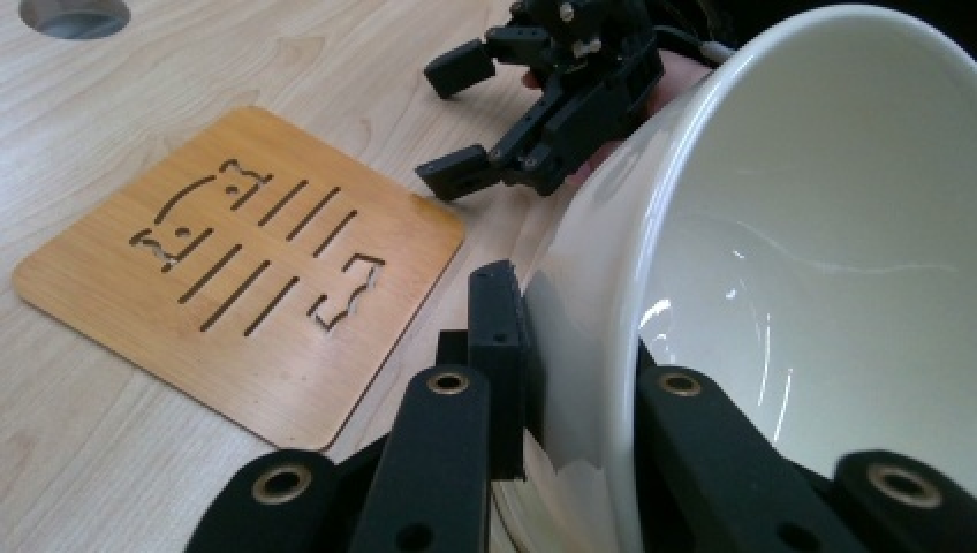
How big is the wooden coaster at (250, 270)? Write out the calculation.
True size ≈ 14.0 cm
Edge pixels: (124, 190), (392, 347)
Apparent size = √((392 − 124)² + (347 − 190)²) = 311 px
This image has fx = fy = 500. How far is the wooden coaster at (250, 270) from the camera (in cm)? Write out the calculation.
Depth = focal length × true size / apparent size = 500 × 14.0 / 311 = 22.5 cm
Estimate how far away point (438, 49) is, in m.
0.350
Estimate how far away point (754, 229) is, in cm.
17.3
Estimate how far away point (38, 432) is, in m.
0.170
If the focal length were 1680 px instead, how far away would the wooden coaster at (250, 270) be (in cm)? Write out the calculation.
Depth = focal length × true size / apparent size = 1680 × 14.0 / 311 = 75.6 cm
